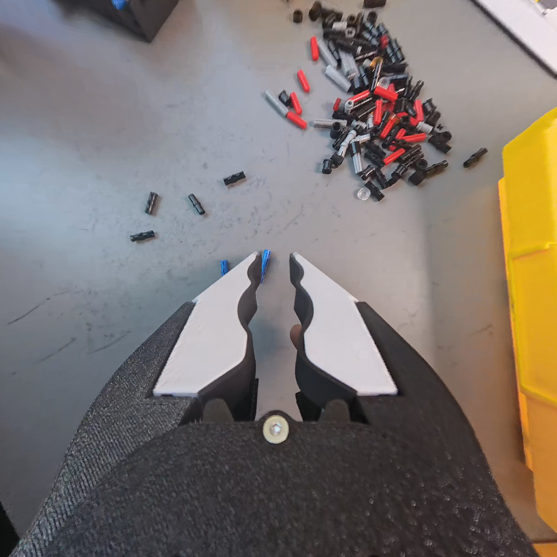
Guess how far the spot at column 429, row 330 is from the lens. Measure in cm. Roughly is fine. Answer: 16
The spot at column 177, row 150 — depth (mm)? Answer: 178
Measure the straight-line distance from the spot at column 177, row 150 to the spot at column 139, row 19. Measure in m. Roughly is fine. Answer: 0.09
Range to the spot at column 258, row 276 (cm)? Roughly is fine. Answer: 12
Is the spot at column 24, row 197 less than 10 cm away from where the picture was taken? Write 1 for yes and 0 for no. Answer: 0
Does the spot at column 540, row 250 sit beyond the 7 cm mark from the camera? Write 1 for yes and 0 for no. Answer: 1
